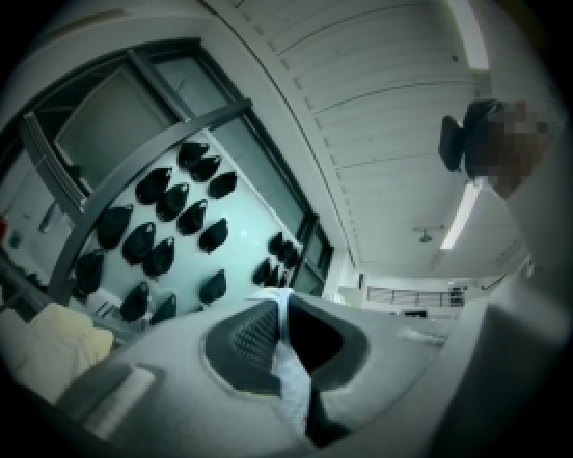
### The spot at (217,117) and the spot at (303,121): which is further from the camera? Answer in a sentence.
It's the spot at (303,121).

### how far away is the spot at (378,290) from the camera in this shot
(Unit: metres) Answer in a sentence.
I'd say 6.52 metres.

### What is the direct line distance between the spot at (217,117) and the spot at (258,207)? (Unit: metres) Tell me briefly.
roughly 0.83 metres

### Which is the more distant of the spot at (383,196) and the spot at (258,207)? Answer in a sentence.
The spot at (383,196) lies farther out.

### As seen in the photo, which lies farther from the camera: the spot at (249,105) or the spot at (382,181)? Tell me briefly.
The spot at (382,181).

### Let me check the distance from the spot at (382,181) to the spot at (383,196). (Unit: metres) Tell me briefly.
About 0.26 metres apart.

